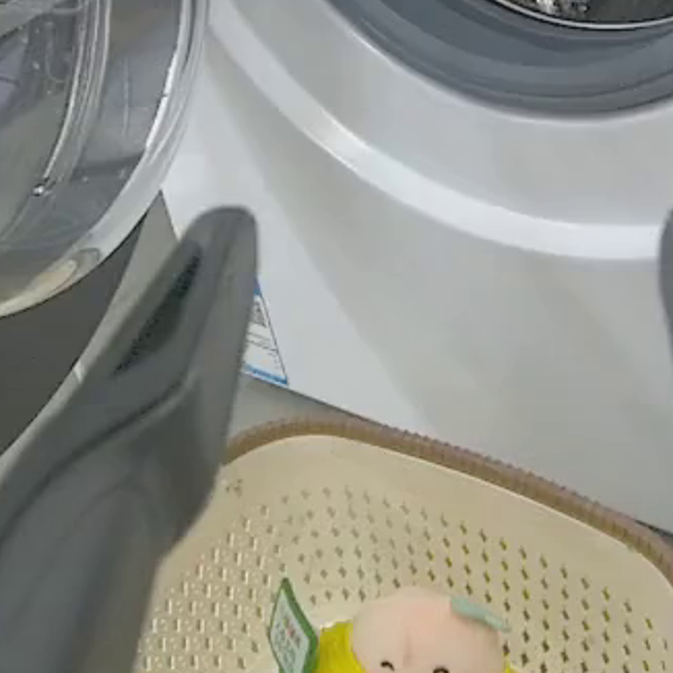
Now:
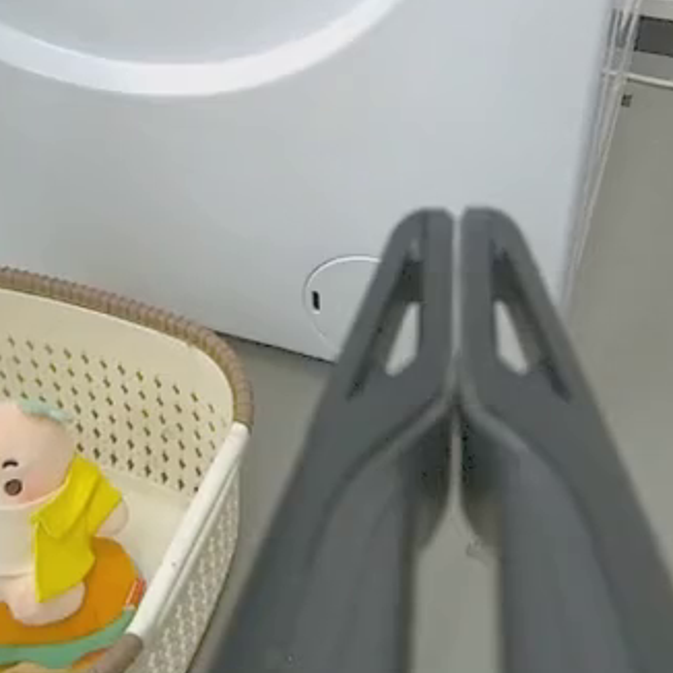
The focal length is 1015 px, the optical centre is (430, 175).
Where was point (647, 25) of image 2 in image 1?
out of view
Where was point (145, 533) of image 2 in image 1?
out of view
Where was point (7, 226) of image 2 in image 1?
[416, 385]
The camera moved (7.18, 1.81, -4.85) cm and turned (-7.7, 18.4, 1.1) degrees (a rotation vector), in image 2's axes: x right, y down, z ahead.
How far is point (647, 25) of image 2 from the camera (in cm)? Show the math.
In image 1: out of view, so can't triangulate
Estimated depth: about 108.6 cm
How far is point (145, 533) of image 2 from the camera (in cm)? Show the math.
In image 1: out of view, so can't triangulate
Estimated depth: about 61.2 cm
